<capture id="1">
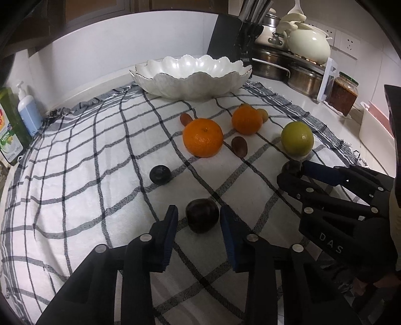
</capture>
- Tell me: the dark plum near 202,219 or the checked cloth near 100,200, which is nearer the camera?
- The dark plum
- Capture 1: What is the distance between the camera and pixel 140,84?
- 25.7cm
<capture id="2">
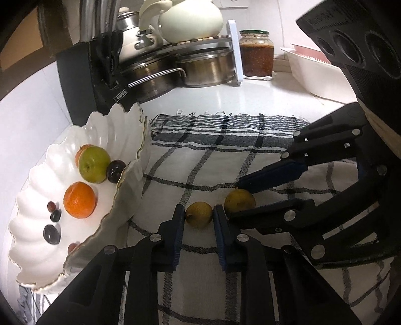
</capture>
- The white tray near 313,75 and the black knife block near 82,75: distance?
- 45.2cm
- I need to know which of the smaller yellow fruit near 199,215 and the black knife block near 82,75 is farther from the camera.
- The black knife block
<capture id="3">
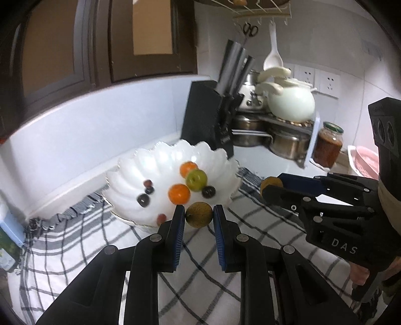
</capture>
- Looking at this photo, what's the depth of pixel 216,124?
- 38.3cm
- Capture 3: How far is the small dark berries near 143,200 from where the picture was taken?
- 29.9cm
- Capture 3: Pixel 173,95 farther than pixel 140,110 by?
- 6.2cm
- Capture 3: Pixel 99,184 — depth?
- 35.8cm
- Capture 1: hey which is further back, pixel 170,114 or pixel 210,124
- Pixel 170,114
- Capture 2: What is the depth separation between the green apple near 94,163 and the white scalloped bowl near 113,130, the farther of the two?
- 5.5cm
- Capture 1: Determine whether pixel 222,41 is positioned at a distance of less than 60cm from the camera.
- Yes
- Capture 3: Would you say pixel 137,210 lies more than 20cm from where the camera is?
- Yes
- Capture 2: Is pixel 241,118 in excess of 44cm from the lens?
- No
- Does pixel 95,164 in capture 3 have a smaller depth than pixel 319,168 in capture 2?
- No
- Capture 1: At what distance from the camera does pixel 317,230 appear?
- 6.9cm
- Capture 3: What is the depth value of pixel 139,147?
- 44.4cm
